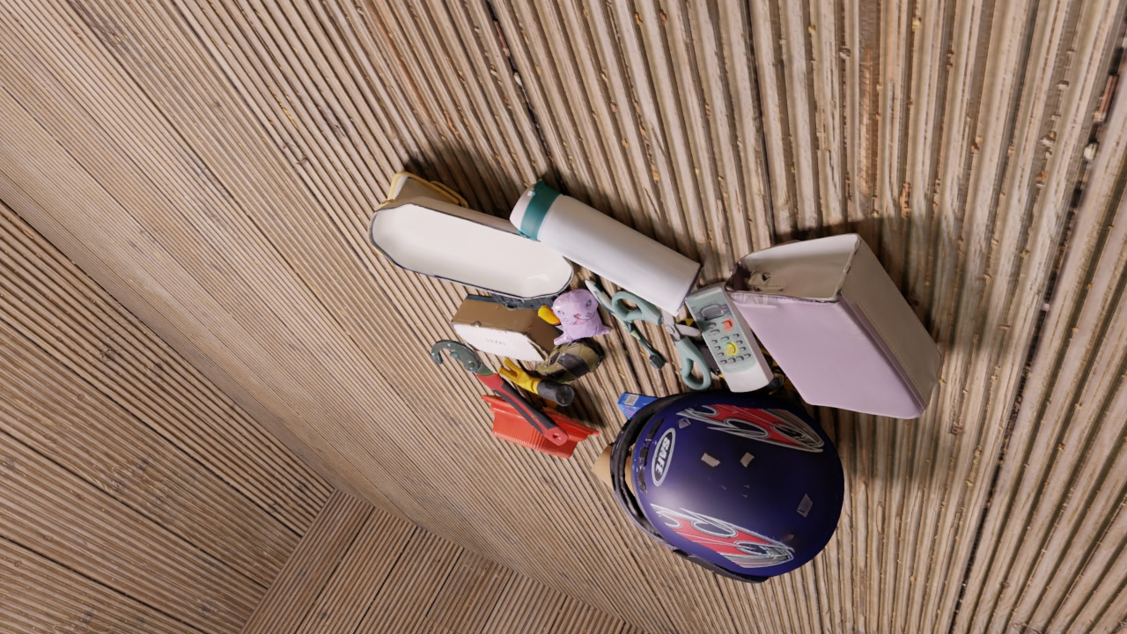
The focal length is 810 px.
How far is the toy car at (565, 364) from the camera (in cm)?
127.3
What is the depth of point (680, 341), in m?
1.021
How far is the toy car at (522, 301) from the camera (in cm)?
114.7
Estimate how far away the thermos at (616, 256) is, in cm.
92.9
